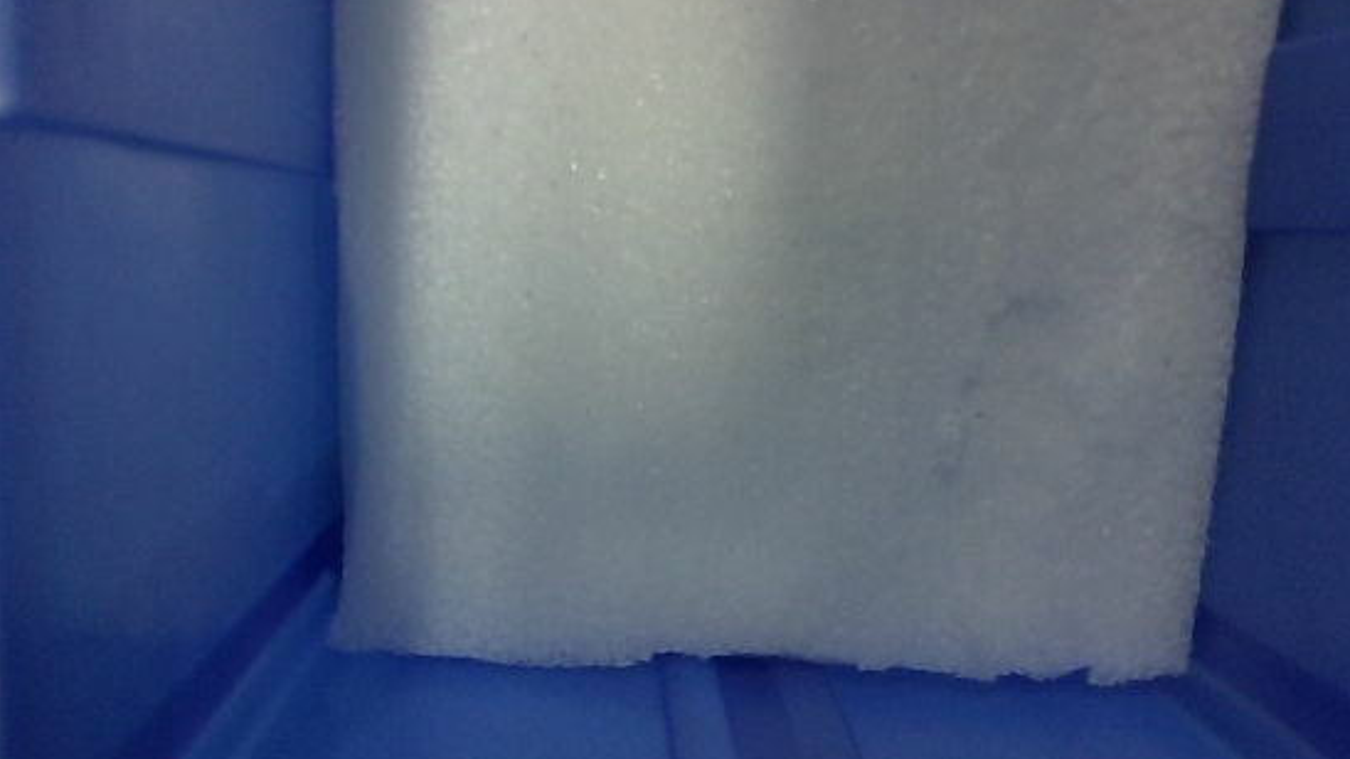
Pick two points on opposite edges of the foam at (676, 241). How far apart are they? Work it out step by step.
True size ≈ 16.4 cm
Edge pixels: (344, 239), (1240, 245)
Size in the image = √((1240 − 344)² + (245 − 239)²) = 896 px
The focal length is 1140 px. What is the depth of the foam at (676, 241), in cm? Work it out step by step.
Depth = focal length × true size / size in the image = 1140 × 16.4 / 896 = 20.9 cm
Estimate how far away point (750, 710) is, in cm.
20.6
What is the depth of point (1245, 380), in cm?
21.0
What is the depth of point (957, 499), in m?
0.216
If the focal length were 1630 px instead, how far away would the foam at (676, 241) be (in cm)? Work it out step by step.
Depth = focal length × true size / size in the image = 1630 × 16.4 / 896 = 29.8 cm
